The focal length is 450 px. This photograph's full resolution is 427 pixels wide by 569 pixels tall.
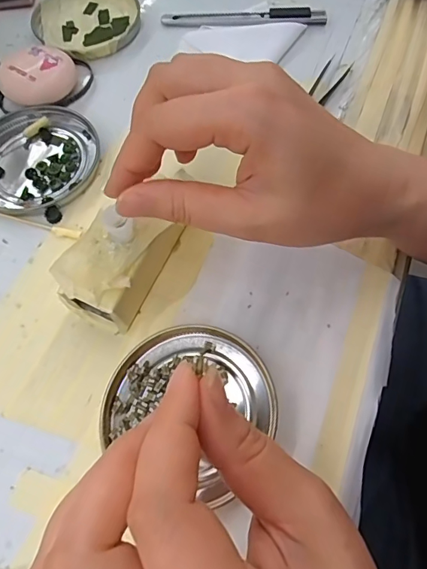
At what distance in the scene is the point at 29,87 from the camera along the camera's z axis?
0.959 feet

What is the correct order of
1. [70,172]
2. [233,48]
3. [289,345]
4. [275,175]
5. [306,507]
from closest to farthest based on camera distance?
[306,507] → [275,175] → [289,345] → [70,172] → [233,48]

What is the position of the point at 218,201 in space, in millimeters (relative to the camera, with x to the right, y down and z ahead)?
(3, -35, 188)

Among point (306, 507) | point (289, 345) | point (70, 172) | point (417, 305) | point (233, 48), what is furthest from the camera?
point (417, 305)

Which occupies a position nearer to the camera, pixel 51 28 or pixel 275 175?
pixel 275 175

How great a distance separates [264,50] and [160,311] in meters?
0.209

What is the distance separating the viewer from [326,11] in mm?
332

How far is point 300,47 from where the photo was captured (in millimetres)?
313

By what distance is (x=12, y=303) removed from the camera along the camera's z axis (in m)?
0.260

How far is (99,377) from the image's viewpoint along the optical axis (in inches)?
9.45

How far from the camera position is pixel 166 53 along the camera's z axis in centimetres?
32.1

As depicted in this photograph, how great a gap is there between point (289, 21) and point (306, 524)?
321 mm

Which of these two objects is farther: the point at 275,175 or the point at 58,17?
the point at 58,17

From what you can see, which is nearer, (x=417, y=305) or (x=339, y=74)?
(x=339, y=74)

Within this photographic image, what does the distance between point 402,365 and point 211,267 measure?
0.218 meters

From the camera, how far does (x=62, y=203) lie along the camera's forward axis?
0.912 feet

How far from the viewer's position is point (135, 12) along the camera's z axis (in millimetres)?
333

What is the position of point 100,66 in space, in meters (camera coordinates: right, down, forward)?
(-0.084, -0.161, 0.326)

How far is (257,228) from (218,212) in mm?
18

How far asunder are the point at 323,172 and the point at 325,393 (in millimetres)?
111

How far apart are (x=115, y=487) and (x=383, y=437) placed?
0.286 metres

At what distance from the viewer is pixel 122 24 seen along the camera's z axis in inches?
13.15

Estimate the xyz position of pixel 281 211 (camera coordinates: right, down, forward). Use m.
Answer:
(0.028, -0.030, 0.182)
